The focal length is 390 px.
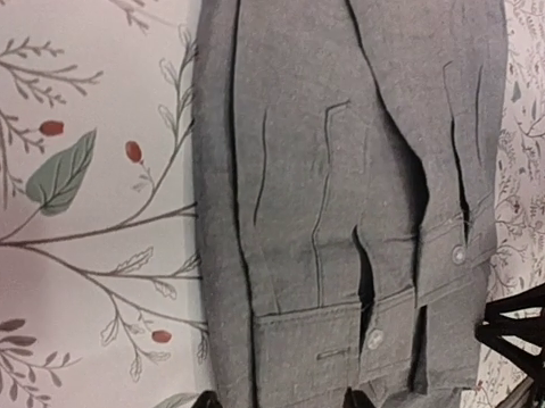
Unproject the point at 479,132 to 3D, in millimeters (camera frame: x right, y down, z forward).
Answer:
(151, -53, 252)

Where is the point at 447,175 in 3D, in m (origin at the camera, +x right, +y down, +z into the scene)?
(0.109, -0.018, 0.225)

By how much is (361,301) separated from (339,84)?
106mm

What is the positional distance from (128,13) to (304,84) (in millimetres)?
80

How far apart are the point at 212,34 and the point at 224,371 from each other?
13.8 cm

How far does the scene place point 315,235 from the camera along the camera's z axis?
0.563ft

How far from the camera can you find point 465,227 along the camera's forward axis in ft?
0.806

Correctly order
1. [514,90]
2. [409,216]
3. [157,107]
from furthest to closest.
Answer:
[514,90] → [409,216] → [157,107]

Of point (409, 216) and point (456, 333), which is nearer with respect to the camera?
point (409, 216)

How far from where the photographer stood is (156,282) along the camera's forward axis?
0.460 ft

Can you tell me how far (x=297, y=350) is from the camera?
0.163 m

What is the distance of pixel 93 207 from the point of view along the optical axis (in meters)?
0.126

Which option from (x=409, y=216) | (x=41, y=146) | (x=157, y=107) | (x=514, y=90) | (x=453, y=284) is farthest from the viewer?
(x=514, y=90)

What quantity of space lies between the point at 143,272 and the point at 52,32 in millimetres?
93

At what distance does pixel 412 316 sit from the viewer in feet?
0.704

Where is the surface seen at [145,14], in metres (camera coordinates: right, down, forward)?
(-0.048, -0.072, 0.129)

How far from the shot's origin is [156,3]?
0.131 meters

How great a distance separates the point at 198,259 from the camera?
0.150 m

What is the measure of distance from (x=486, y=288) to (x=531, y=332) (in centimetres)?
6.0

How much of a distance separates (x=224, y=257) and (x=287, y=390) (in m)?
0.070

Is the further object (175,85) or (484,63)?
(484,63)

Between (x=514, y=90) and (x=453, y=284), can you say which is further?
(x=514, y=90)

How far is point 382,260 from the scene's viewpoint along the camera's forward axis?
0.193 meters
